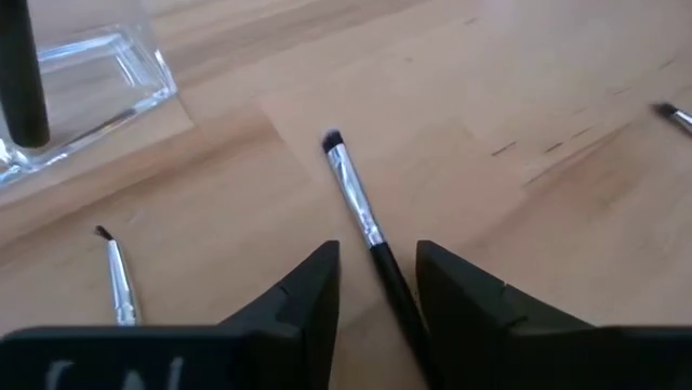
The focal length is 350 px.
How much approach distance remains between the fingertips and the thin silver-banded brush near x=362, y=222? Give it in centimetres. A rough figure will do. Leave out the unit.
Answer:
1
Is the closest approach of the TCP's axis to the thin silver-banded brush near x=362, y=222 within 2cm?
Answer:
Yes
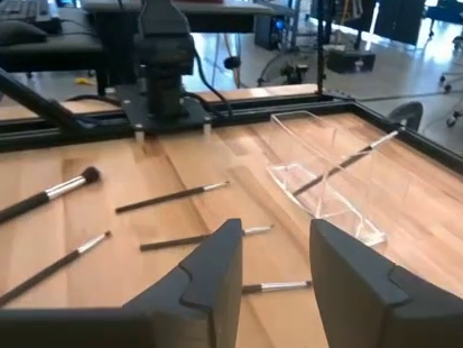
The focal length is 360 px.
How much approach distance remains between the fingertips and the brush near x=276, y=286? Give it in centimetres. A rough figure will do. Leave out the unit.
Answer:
17
